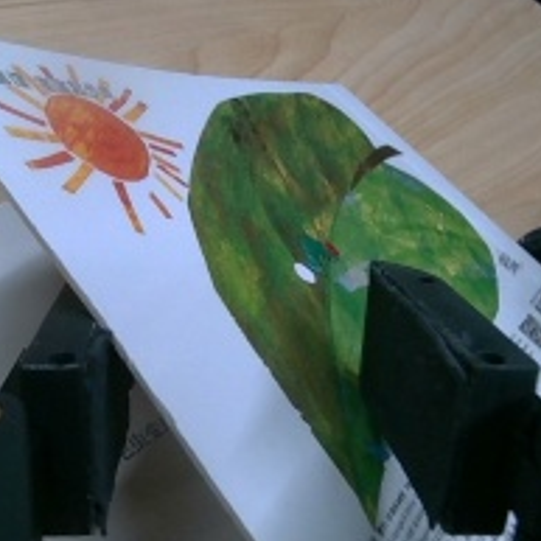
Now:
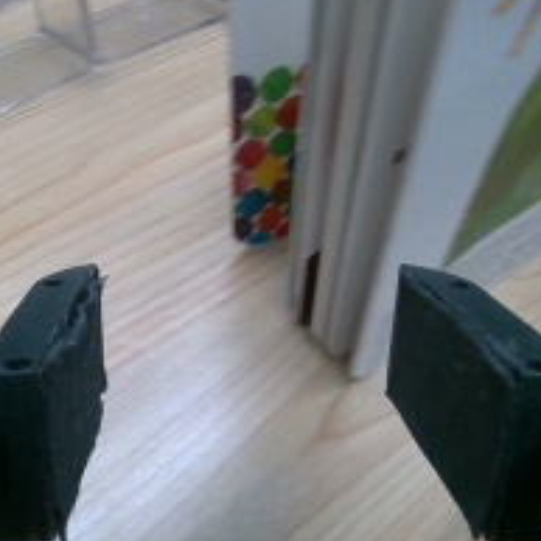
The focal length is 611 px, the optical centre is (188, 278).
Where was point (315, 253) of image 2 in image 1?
moved
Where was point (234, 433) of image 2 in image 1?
out of view
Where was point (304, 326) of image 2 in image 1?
hidden
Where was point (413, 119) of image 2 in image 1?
moved
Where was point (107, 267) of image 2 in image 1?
out of view
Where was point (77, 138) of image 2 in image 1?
out of view
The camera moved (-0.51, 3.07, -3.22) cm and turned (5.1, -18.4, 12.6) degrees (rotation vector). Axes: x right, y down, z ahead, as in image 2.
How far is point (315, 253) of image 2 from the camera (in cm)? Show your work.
Same point in image 1: it moved, so can't triangulate
Estimated depth ≈ 14.5 cm
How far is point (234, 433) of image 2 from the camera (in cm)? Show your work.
Same point in image 1: out of view, so can't triangulate
Estimated depth ≈ 14.5 cm
